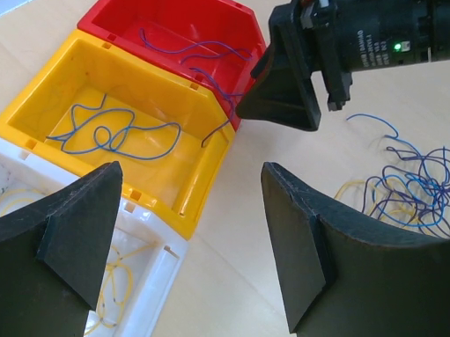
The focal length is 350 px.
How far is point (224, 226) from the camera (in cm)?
34.5
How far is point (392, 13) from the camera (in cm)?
21.7
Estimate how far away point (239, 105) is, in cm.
30.6
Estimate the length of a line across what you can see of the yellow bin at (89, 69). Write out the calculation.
True size ≈ 18.0 cm
Edges: (36, 75), (216, 174)
Apparent size = √((216 - 36)² + (174 - 75)²) = 205 px
